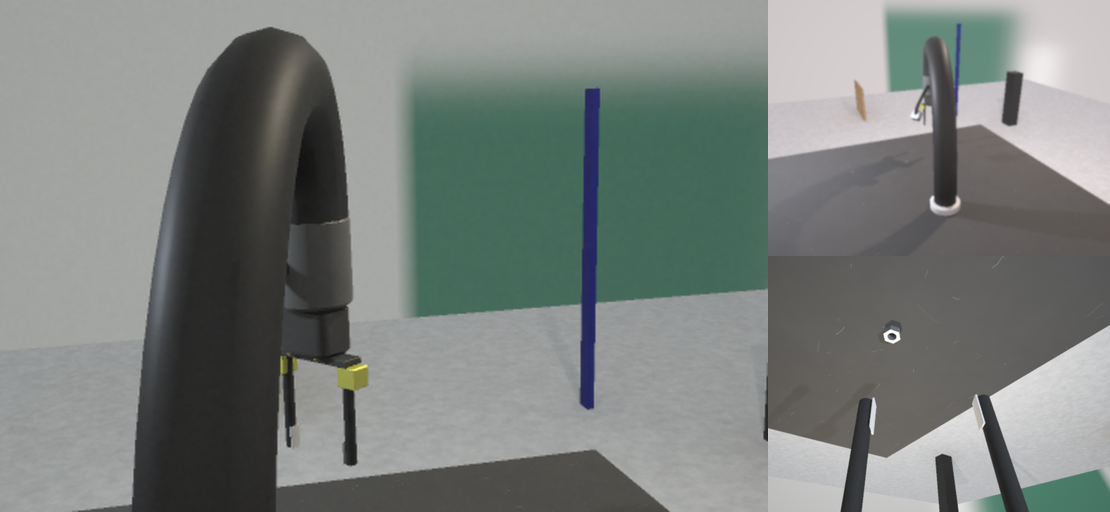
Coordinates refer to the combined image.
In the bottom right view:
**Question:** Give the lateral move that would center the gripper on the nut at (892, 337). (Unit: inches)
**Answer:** 1.0 inches left, more or less.

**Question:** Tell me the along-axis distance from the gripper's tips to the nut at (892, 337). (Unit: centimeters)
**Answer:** Something like 10.2 centimeters.

